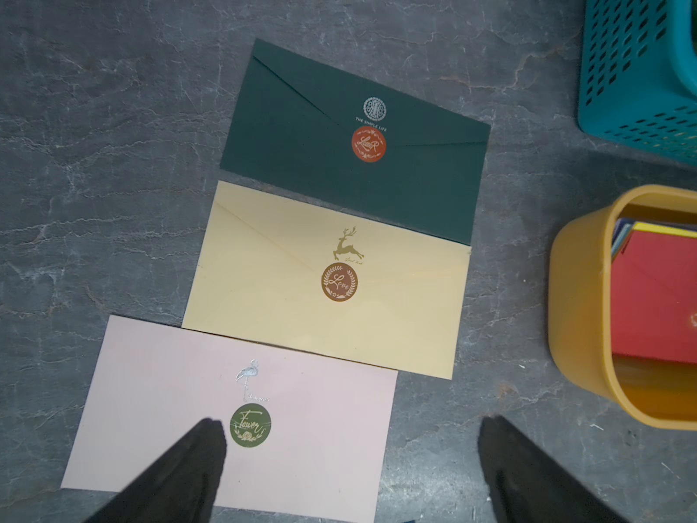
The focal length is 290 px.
Estimate how far from the lens the dark green envelope at (356, 149) is.
(1) 129 mm
(2) 251 mm
(3) 66 mm
Answer: 2
Estimate the camera's range to point (455, 480).
(1) 164 mm
(2) 77 mm
(3) 241 mm
(4) 112 mm
Answer: 3
How much distance separates the camera from point (375, 143)?
(1) 254 mm
(2) 123 mm
(3) 527 mm
(4) 1092 mm
Answer: 1
Find the depth of point (278, 336).
(1) 126 mm
(2) 229 mm
Answer: 2
Need the camera-distance difference: point (541, 354) minus point (60, 339).
(1) 14 mm
(2) 55 mm
(3) 28 mm
(4) 107 mm
Answer: 2
Point (23, 345): less than 470 mm from camera?
(1) Yes
(2) No
Answer: 1
Between the dark green envelope at (356, 149) and point (278, 336), what's the distance?
(1) 159 mm
(2) 89 mm
(3) 505 mm
(4) 283 mm
Answer: 1
I want to know how far point (396, 110) is from the camera.
(1) 260 mm
(2) 440 mm
(3) 1259 mm
(4) 744 mm
Answer: 1
